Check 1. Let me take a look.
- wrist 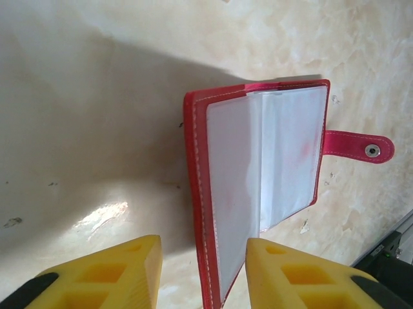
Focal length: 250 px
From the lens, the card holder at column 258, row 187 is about 0.15 metres away.
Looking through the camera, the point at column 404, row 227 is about 0.48 metres away.
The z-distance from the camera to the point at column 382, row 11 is 0.23 metres.
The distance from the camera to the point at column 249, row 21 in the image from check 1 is 0.14 metres.
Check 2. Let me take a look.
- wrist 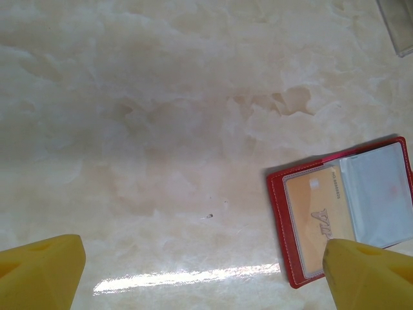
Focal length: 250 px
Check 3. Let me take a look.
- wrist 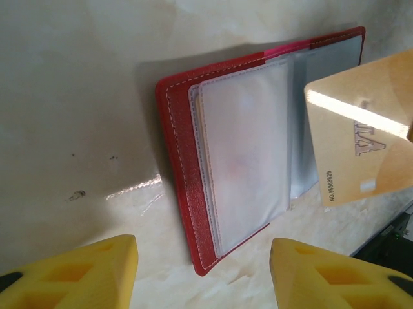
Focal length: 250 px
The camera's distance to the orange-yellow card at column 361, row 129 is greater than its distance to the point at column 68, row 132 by 0.05 metres.
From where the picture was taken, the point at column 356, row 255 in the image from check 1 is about 0.34 metres away.
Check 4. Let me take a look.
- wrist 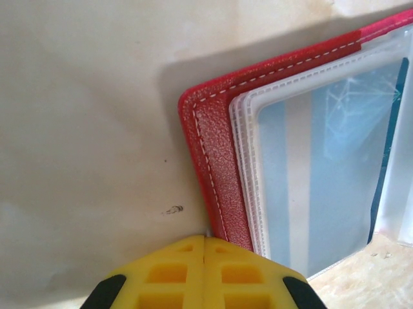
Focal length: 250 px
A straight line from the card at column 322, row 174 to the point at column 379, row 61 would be 0.04 metres long.
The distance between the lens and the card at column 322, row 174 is 0.09 metres.
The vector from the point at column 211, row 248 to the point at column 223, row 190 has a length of 0.02 metres.
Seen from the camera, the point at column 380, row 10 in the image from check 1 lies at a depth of 0.23 metres.
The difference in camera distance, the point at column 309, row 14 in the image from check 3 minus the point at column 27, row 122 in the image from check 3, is 0.06 metres.
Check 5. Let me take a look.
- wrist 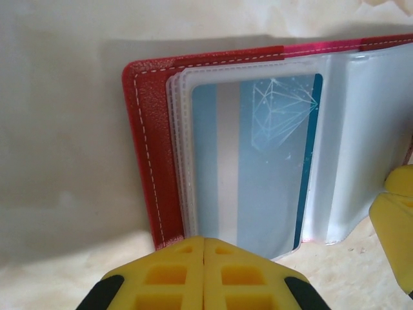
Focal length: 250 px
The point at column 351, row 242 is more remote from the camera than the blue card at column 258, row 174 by 0.07 metres.
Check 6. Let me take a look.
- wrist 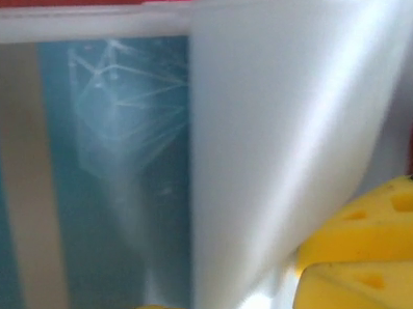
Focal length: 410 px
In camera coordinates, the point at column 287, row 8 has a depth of 0.11 metres.
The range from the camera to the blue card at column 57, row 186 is 0.09 metres.
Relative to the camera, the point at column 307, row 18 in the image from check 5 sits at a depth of 0.10 metres.
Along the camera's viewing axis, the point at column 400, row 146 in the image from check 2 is 0.25 metres out.
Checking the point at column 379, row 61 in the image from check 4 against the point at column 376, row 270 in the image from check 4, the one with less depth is the point at column 379, row 61 in the image from check 4.
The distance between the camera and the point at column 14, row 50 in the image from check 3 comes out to 0.07 metres.
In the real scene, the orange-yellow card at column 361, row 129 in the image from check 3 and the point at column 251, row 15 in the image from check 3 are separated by 0.08 metres, point to point.
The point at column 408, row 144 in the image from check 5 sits 0.14 metres from the camera.
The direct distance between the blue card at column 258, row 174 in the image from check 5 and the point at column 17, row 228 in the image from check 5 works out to 0.09 metres.
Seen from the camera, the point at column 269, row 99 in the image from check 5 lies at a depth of 0.09 metres.
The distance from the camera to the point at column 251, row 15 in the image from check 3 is 0.11 metres.
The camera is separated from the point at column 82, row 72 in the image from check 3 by 0.08 metres.
